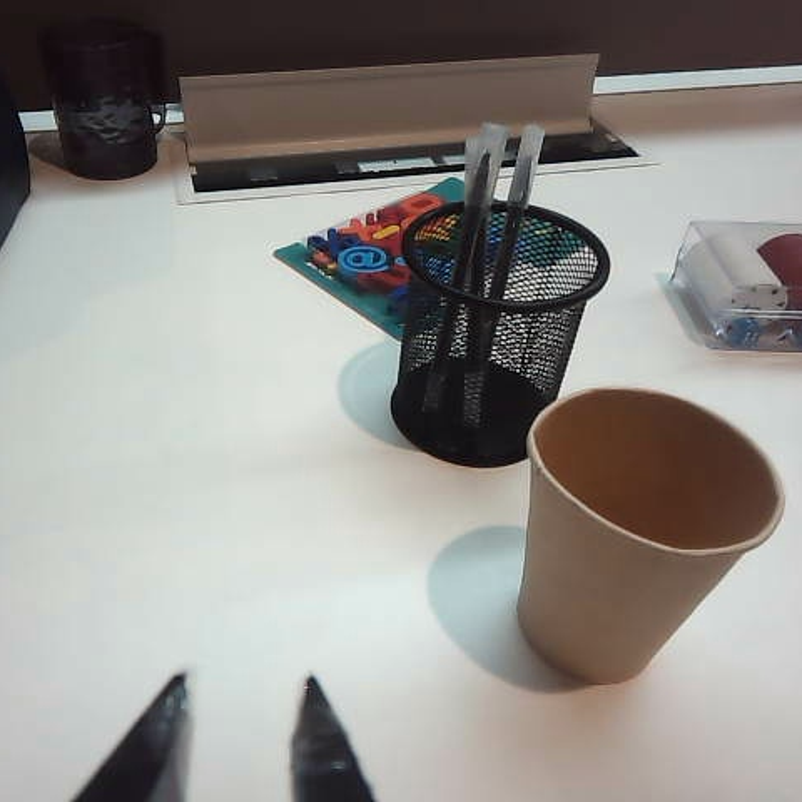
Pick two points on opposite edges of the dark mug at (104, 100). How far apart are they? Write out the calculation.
Real size ≈ 9.4 cm
Opposite edges: (52, 100), (166, 100)
Apparent size = 166 − 52 = 114 px
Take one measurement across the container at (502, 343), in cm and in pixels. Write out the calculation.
Real size ≈ 7.5 cm
Opposite edges: (405, 329), (573, 341)
Apparent size = √((573 − 405)² + (341 − 329)²) = 168 px
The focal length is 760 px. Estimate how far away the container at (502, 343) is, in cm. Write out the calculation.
Distance = focal length × real size / apparent size = 760 × 7.5 / 168 = 33.9 cm
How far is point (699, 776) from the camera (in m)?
0.26
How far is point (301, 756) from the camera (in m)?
0.27
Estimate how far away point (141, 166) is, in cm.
61.0
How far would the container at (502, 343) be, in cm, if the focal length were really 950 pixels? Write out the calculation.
Distance = focal length × real size / apparent size = 950 × 7.5 / 168 = 42.4 cm
